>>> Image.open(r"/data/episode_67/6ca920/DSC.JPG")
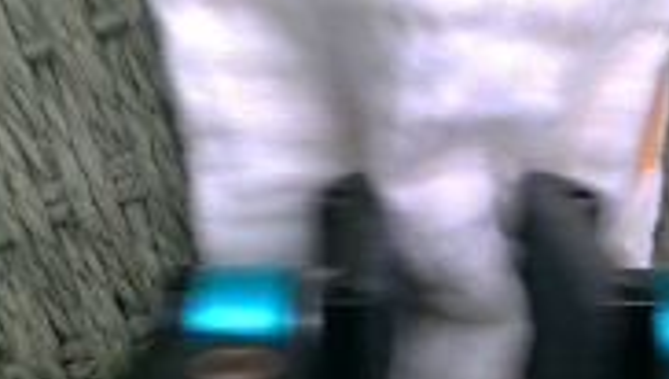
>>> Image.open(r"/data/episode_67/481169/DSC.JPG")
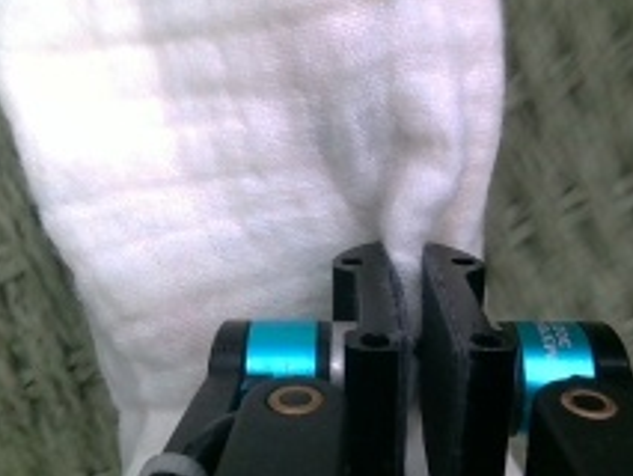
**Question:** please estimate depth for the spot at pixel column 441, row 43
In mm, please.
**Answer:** Depth: 91 mm.

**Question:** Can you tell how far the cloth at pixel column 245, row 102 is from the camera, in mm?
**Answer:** Maybe 92 mm.

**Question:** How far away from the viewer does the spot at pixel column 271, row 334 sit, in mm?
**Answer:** That's 81 mm.

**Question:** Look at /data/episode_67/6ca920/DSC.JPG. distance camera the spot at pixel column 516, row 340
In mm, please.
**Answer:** Depth: 94 mm.

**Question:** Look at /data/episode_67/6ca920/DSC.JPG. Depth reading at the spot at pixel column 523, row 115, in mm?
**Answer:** Close to 95 mm.

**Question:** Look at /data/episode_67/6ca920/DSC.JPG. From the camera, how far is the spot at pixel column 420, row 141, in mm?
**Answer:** Estimated at 94 mm.

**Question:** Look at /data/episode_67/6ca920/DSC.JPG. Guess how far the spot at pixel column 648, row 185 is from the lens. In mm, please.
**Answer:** 99 mm, roughly.

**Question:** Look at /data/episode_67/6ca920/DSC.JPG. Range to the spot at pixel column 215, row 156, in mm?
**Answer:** Somewhere near 95 mm.

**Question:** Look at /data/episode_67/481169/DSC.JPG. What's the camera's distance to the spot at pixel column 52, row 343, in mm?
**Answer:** Depth: 115 mm.

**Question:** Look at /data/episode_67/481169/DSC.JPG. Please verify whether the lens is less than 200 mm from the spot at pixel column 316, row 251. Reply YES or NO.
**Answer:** YES

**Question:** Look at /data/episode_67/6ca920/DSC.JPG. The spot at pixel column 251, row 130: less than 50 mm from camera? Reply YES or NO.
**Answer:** NO

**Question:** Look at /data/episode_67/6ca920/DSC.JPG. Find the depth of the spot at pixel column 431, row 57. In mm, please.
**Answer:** I'd say 92 mm.

